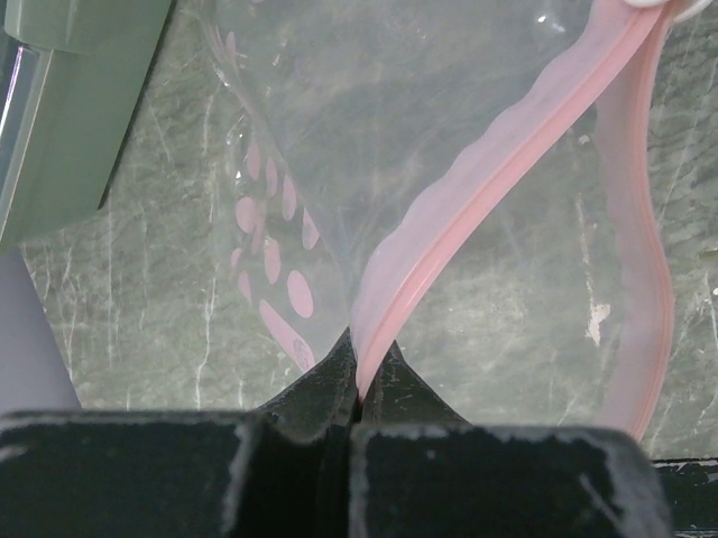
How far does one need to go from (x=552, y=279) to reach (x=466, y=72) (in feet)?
0.529

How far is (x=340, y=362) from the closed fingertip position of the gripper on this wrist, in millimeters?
44

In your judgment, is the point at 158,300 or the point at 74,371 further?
the point at 74,371

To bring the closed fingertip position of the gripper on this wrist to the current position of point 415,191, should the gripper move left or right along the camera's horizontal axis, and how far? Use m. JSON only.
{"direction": "right", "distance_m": 0.039}

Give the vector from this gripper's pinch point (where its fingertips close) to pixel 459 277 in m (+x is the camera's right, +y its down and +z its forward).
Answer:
(0.074, -0.012, 0.221)

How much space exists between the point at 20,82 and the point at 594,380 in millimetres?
431

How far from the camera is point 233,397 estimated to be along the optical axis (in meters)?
0.461

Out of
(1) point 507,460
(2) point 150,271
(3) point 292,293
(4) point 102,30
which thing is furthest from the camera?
(2) point 150,271

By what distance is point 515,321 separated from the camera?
1.200 ft

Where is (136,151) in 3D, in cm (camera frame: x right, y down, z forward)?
(-18.7, -9.9, 42.2)

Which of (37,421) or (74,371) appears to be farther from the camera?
(74,371)

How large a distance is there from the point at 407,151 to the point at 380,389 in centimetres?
29.0

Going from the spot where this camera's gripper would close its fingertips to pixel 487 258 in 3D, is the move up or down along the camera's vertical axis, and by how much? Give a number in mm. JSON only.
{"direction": "up", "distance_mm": 26}

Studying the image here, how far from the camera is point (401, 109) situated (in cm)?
35.0

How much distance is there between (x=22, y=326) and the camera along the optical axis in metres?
0.501

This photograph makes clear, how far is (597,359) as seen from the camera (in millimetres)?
355

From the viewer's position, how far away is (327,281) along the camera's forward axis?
1.320 feet

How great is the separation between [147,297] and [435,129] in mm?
302

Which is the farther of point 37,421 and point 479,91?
point 479,91

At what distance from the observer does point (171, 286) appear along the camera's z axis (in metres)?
0.448

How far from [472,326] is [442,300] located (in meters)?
0.031

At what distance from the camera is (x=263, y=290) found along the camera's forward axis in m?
0.422

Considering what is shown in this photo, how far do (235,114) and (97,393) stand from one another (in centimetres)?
32.5

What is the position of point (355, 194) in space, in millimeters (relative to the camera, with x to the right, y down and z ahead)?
(-2, -58, 376)

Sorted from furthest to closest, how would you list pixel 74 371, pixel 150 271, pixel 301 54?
pixel 74 371 → pixel 150 271 → pixel 301 54

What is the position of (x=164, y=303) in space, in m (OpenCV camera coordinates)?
(-0.177, 0.031, 0.455)

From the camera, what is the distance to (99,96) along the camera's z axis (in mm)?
355
